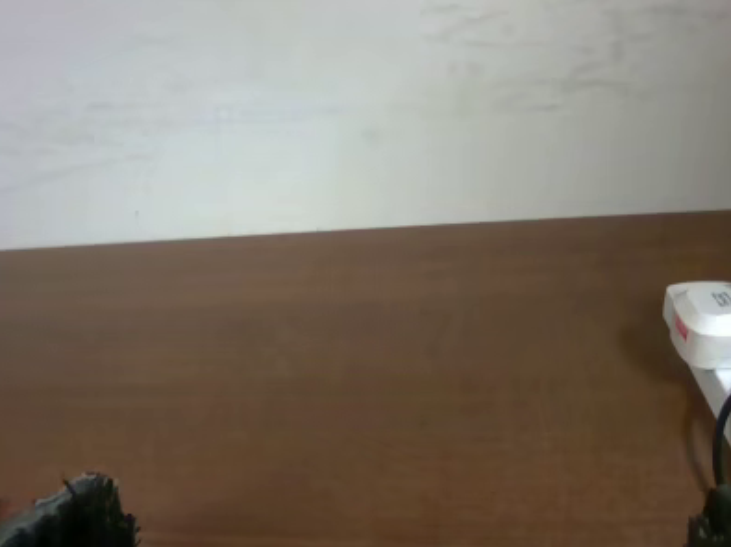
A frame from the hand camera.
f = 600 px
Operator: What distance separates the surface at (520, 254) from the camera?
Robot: 55.2 cm
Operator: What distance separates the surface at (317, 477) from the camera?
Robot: 33.6 cm
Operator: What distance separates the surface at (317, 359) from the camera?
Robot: 44.1 cm
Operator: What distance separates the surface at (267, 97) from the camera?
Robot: 59.5 cm
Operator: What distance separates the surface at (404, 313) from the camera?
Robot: 48.5 cm
